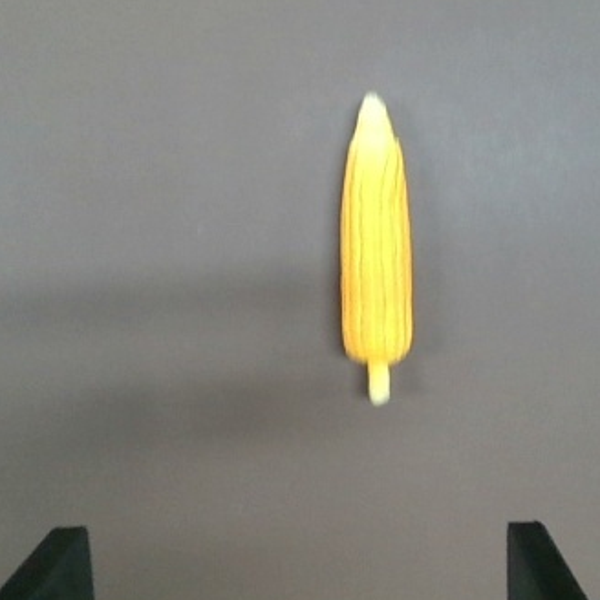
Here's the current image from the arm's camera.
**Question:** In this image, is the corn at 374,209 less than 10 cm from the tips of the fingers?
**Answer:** No.

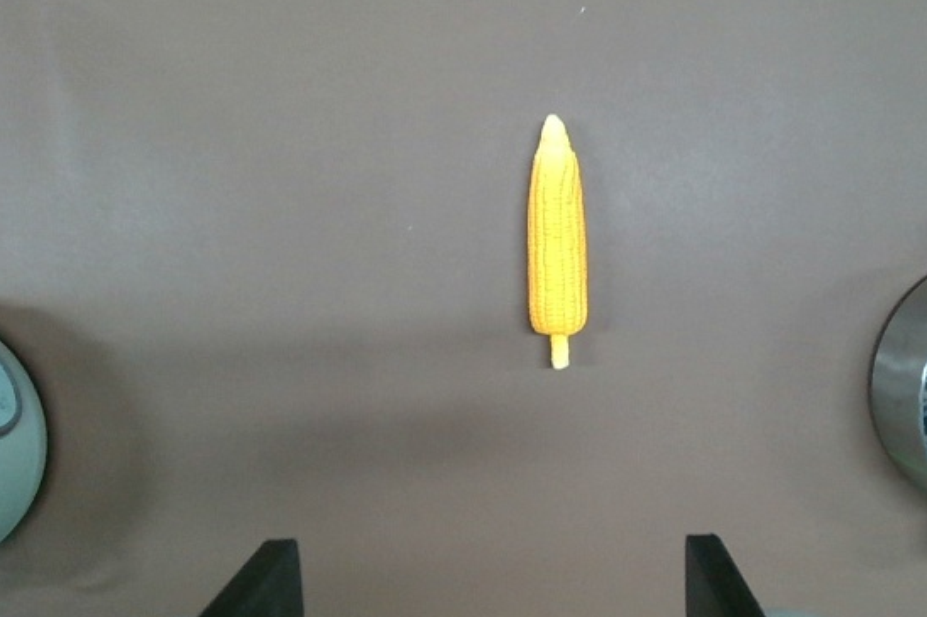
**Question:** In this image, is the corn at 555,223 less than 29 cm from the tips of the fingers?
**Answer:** No.

